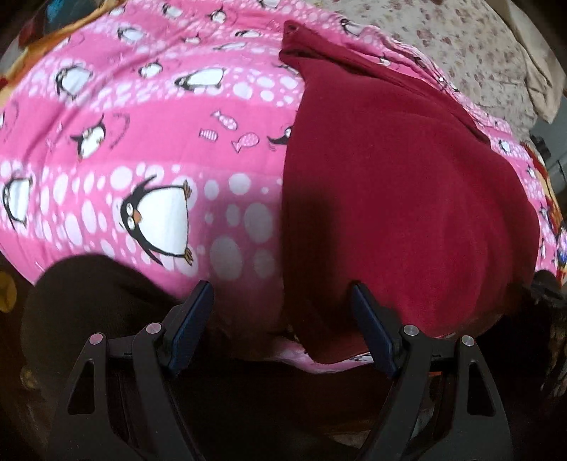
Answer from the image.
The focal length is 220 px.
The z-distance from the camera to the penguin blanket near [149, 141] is 0.125 m.
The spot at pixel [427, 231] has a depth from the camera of 0.130 m.
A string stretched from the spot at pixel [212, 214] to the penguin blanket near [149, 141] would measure 0.076 m.
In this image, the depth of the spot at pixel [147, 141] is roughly 0.125 m.
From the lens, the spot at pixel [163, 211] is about 0.115 m away.
